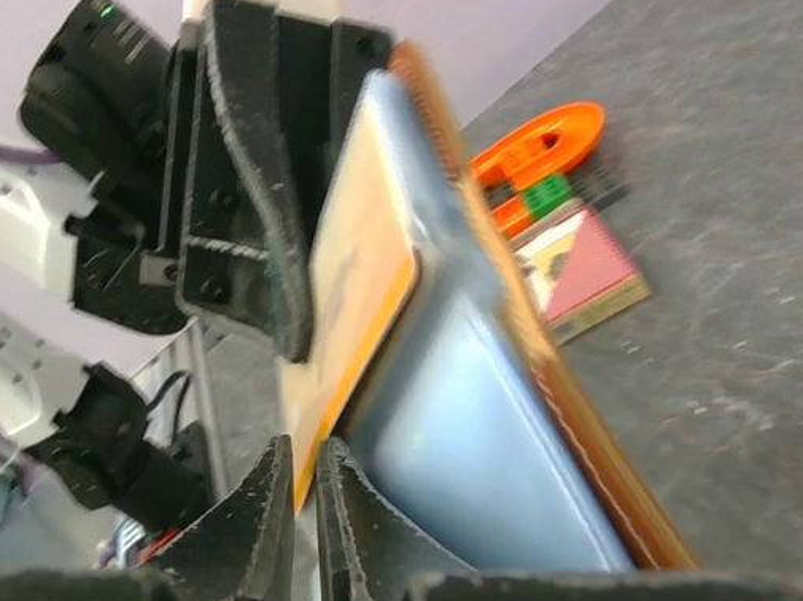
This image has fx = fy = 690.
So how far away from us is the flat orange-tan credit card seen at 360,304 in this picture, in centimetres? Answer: Roughly 14.5 centimetres.
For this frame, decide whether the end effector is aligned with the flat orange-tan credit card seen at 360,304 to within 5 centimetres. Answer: Yes.
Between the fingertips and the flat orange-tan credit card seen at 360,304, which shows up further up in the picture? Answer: The flat orange-tan credit card seen at 360,304.
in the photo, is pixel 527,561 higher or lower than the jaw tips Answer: Lower.
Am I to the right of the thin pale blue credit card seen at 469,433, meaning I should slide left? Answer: No.
